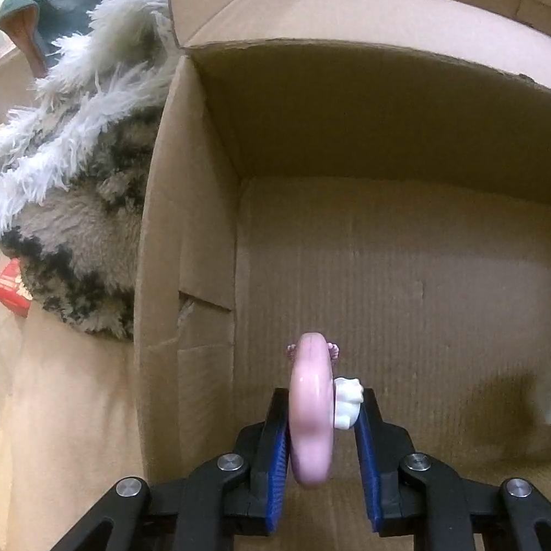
width across the pink toy at (313,392) (cm): 1.3
farther target (the cardboard box at (407,175), the pink toy at (313,392)): cardboard box
